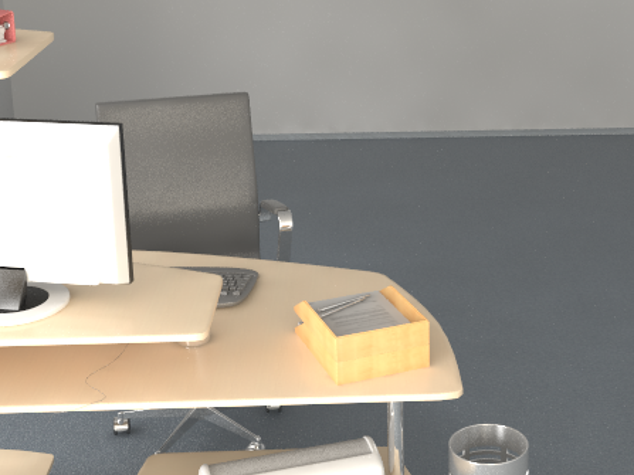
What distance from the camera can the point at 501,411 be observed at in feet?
13.8

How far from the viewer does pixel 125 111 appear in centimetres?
405

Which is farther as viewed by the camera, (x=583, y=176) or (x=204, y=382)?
(x=583, y=176)

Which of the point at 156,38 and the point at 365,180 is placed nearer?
the point at 365,180

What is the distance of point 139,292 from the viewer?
9.85 feet

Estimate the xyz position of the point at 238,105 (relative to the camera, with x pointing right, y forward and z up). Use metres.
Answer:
(-0.25, 4.11, 0.43)

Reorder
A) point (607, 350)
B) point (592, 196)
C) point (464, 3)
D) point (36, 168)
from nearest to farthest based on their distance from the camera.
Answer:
point (36, 168) < point (607, 350) < point (592, 196) < point (464, 3)

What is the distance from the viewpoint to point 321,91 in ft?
23.8

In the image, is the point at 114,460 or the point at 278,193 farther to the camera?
the point at 278,193

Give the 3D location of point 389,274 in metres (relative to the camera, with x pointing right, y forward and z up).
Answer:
(0.31, 5.38, -0.16)

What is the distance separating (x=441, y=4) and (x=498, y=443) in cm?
410

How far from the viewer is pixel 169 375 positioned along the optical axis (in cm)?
295

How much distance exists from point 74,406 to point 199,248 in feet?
4.49

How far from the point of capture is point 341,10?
709 centimetres

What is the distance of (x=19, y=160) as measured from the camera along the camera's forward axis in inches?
112

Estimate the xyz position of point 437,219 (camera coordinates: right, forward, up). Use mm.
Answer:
(575, 5995, 87)

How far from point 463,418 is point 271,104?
137 inches

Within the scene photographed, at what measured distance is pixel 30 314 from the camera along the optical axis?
9.46 ft

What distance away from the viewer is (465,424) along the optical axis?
4.15 meters

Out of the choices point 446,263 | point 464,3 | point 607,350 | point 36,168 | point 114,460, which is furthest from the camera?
point 464,3

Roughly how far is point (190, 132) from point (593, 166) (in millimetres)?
3208

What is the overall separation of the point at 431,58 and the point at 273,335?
4303 millimetres

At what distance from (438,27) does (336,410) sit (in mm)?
3381
